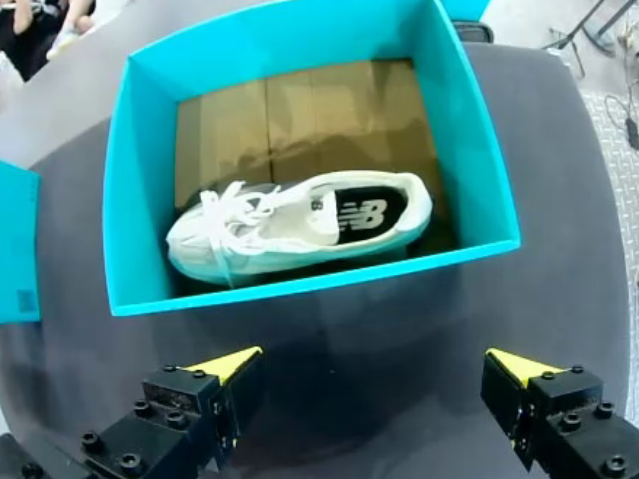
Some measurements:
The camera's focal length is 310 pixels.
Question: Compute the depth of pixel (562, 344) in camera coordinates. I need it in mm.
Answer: About 312 millimetres.

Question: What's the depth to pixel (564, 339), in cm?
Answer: 31.3 centimetres from the camera.

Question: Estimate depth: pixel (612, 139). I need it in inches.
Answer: Estimated at 41.1 inches.

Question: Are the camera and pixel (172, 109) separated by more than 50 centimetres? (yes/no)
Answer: No.

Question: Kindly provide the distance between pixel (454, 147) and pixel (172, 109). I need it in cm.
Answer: Looks like 39.0 centimetres.

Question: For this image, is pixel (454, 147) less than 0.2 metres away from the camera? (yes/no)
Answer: No.

